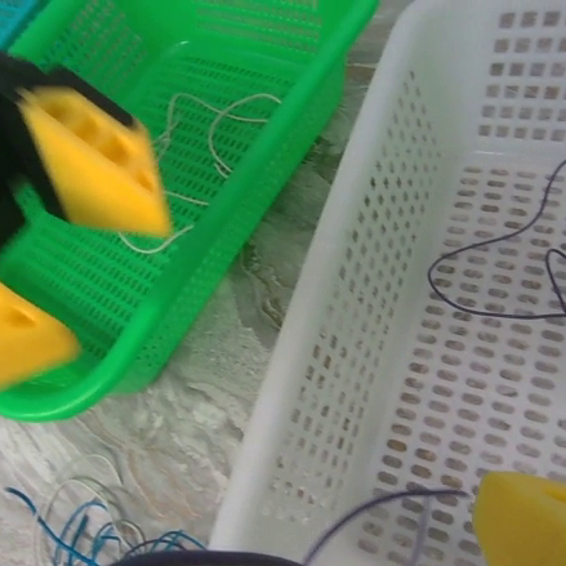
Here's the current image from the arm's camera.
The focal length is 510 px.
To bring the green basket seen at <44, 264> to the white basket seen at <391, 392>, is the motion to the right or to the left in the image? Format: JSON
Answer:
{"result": "right"}
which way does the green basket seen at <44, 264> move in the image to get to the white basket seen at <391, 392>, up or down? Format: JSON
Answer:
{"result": "down"}
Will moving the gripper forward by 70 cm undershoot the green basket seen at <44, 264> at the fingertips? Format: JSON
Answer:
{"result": false}
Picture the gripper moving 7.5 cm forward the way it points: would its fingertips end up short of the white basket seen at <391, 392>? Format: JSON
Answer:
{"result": true}
